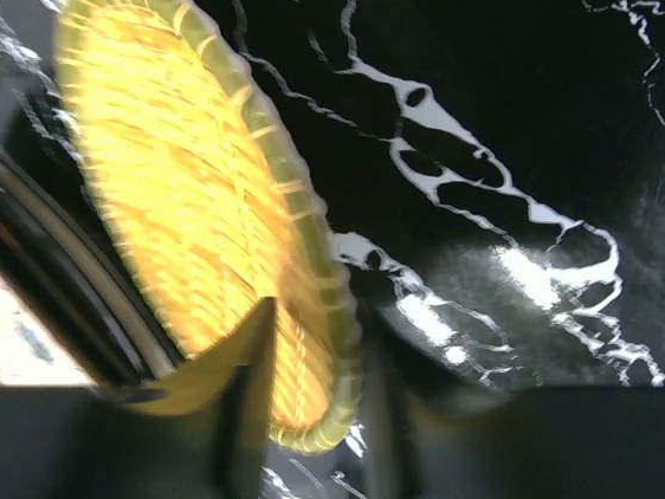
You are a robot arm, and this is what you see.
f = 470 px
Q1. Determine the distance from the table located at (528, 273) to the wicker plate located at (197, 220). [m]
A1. My estimate is 0.124 m.

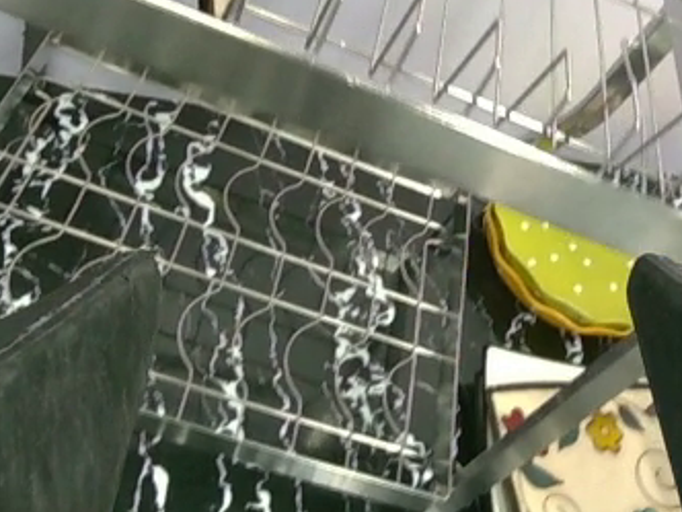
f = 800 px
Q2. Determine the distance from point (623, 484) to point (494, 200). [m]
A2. My estimate is 0.416 m.

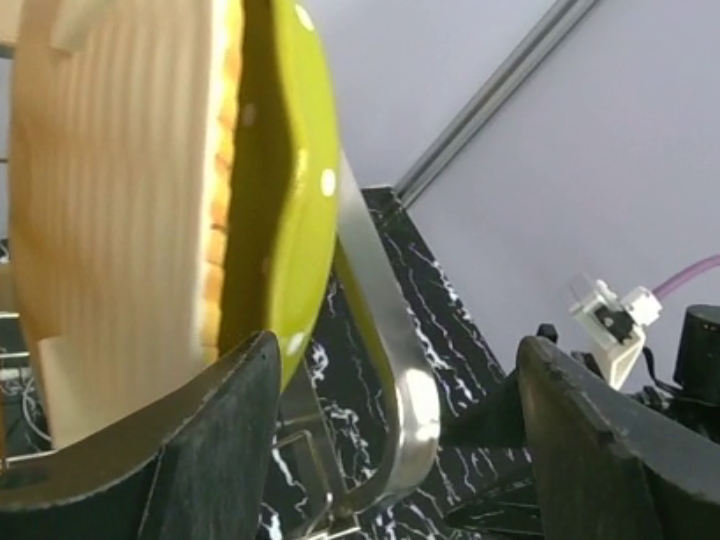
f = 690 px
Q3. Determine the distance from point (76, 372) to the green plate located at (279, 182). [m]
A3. My estimate is 0.074 m.

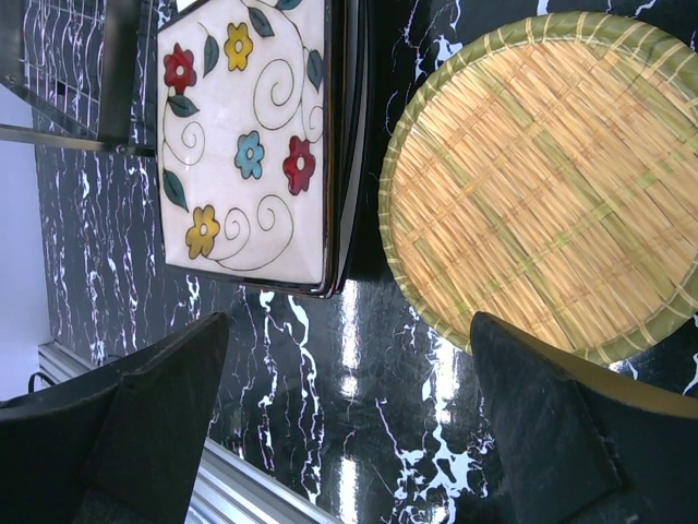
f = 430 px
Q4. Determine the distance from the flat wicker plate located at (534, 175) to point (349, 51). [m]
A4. My estimate is 0.132 m.

